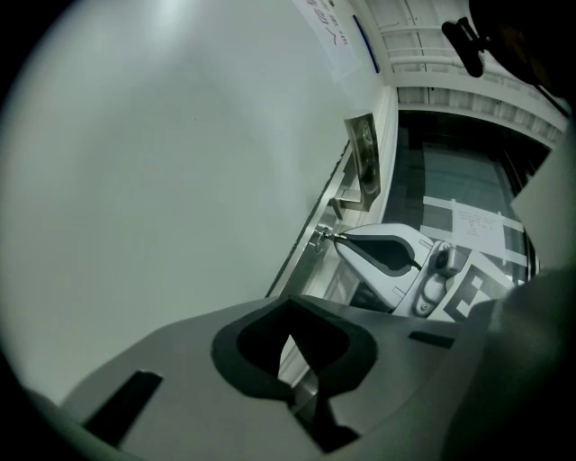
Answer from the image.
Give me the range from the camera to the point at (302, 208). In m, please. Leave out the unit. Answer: 0.165
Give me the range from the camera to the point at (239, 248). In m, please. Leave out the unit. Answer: 0.116
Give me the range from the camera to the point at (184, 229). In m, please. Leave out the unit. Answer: 0.080
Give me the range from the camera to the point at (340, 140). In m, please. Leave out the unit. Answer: 0.194
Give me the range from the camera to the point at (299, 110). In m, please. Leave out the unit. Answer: 0.121
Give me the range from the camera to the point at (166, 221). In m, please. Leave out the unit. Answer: 0.071
